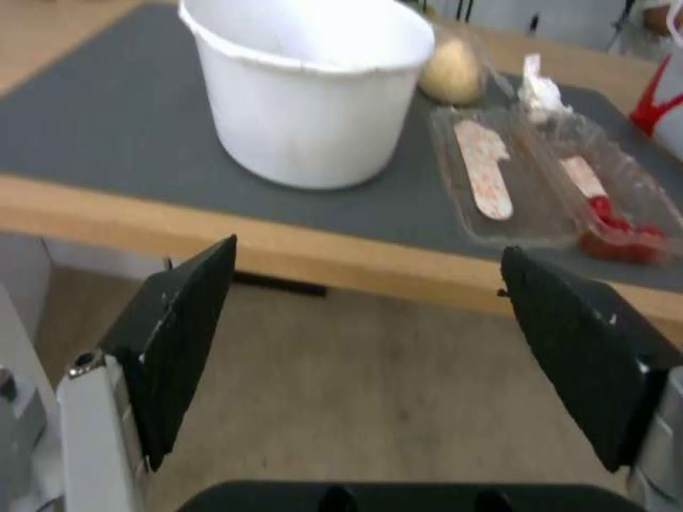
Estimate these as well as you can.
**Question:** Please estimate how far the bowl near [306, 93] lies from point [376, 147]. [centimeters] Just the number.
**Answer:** 8.0

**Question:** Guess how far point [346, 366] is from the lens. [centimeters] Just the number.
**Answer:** 113.1

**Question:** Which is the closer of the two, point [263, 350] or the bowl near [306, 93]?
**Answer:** bowl near [306, 93]

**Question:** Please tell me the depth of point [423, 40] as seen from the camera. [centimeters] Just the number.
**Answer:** 33.1

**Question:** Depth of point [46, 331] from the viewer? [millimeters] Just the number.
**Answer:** 1084

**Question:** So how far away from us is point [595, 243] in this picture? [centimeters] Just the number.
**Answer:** 30.6

